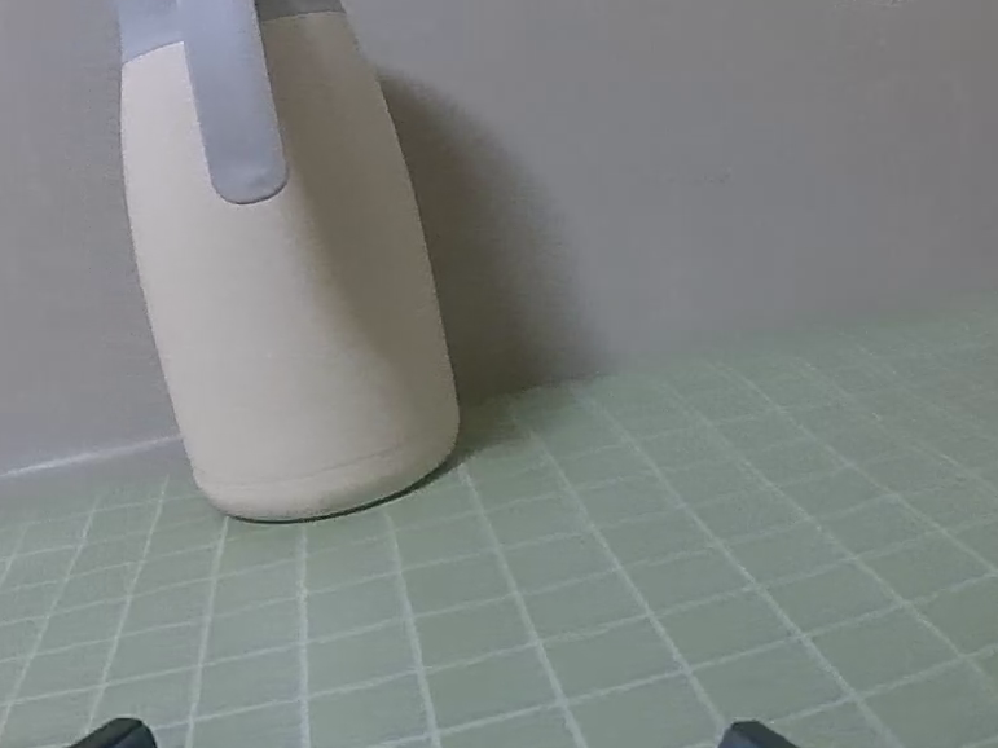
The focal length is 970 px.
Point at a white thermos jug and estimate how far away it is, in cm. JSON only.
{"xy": [280, 247], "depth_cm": 37.0}
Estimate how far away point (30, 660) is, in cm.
35.0
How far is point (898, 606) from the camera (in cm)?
27.5
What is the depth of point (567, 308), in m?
0.53
